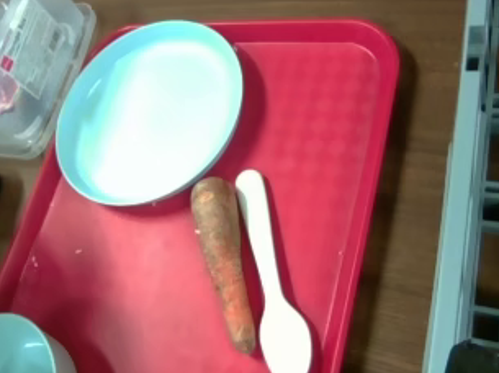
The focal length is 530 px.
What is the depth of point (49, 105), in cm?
53.3
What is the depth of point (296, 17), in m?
0.47
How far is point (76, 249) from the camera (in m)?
0.46
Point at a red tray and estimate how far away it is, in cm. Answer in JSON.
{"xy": [103, 277], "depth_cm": 43.6}
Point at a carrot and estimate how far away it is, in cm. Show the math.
Pixel: (216, 213)
Endpoints: (209, 177), (238, 348)
Size in the image = √((238 − 209)² + (348 − 177)²) = 173 px
True size ≈ 12.1 cm
Distance from the camera = focal length × true size / size in the image = 530 × 12.1 / 173 = 37.1 cm
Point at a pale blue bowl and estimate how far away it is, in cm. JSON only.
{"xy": [5, 354], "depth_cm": 42.5}
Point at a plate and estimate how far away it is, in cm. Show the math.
Pixel: (151, 107)
Endpoints: (88, 197), (214, 30)
Size in the image = √((214 − 88)² + (197 − 30)²) = 209 px
True size ≈ 18.4 cm
Distance from the camera = focal length × true size / size in the image = 530 × 18.4 / 209 = 46.7 cm
